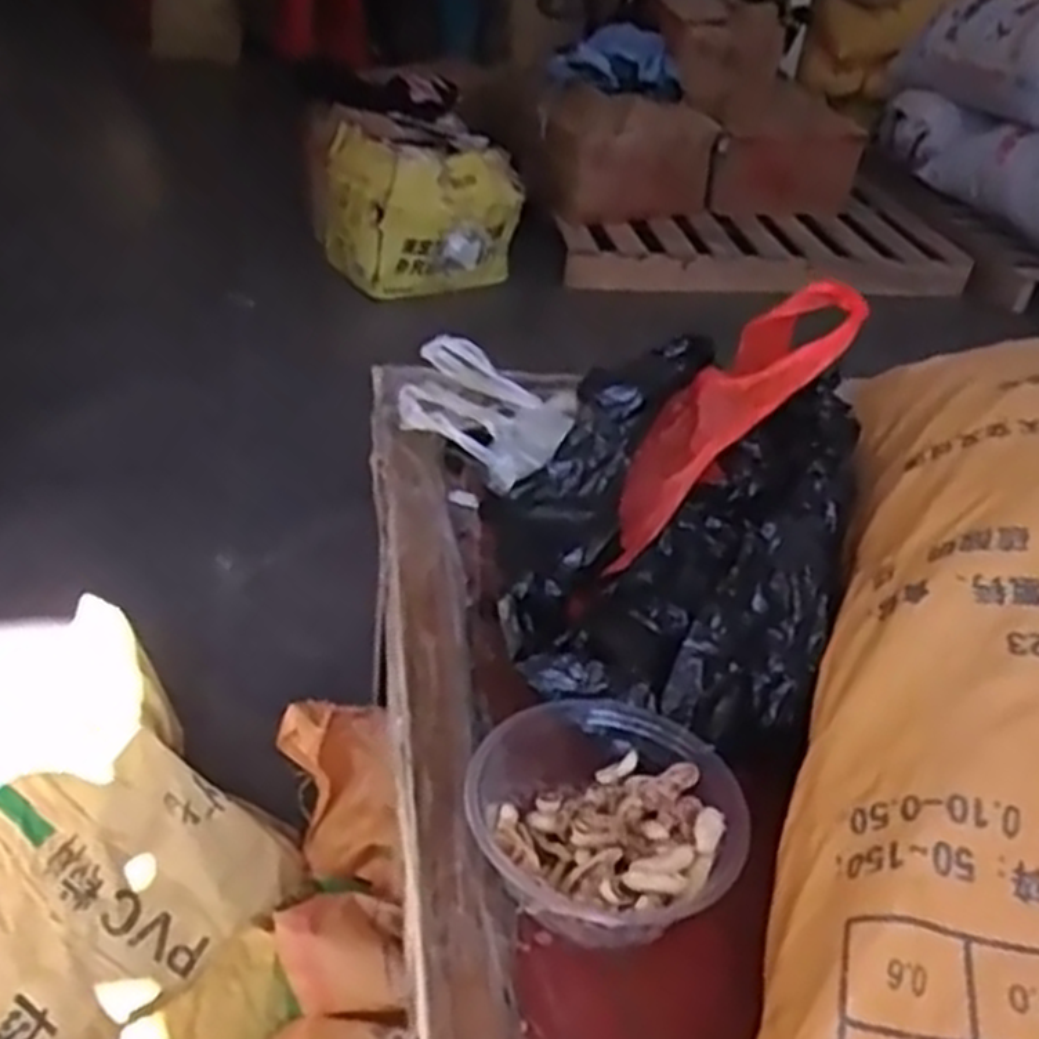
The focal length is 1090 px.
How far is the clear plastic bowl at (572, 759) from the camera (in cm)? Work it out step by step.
Opposite edges: (467, 823), (750, 823)
Physical size: about 14.3 cm
Size in the image = 750 - 467 = 283 px
Distance = focal length * physical size / size in the image = 1090 * 14.3 / 283 = 55.1 cm
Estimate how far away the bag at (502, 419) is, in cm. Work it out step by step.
Opposite edges: (420, 350), (569, 429)
Physical size: about 12.6 cm
Size in the image = sqrt((569 - 420)^2 + (429 - 350)^2) = 169 px
Distance = focal length * physical size / size in the image = 1090 * 12.6 / 169 = 81.3 cm
